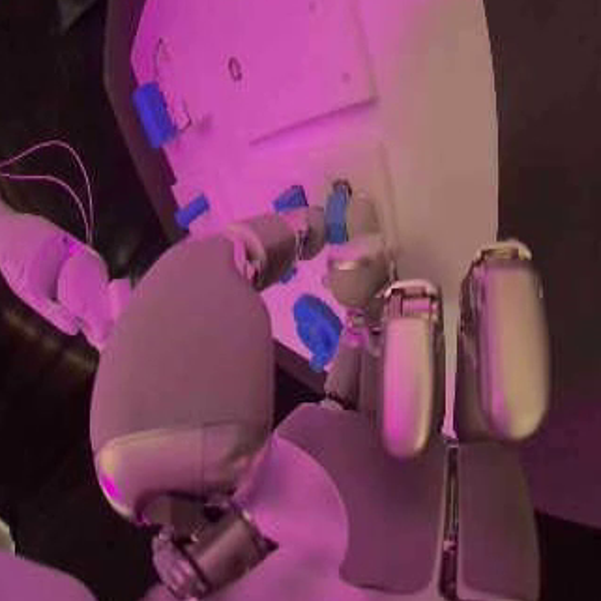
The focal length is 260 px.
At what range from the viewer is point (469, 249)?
10.3cm

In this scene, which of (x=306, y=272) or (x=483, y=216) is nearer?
(x=483, y=216)

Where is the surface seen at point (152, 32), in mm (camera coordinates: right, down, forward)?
(-162, -218, 178)

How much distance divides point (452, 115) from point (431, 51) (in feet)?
0.072

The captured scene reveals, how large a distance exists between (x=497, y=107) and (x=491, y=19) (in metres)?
0.027

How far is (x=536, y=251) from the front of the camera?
0.262 feet

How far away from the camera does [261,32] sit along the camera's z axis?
0.103 metres

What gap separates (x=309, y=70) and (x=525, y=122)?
96mm

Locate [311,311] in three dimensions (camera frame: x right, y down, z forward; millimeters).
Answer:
(10, 8, 223)

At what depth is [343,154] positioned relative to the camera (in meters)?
0.117

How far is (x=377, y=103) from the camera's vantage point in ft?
0.310

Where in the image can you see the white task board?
(403, 36)

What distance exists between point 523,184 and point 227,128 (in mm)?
194

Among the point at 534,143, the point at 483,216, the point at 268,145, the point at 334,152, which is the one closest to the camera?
the point at 534,143

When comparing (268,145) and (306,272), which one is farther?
(306,272)

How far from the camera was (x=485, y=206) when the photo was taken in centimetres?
8.7

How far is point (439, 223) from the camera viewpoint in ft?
0.351

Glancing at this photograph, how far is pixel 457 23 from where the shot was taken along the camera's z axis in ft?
0.184
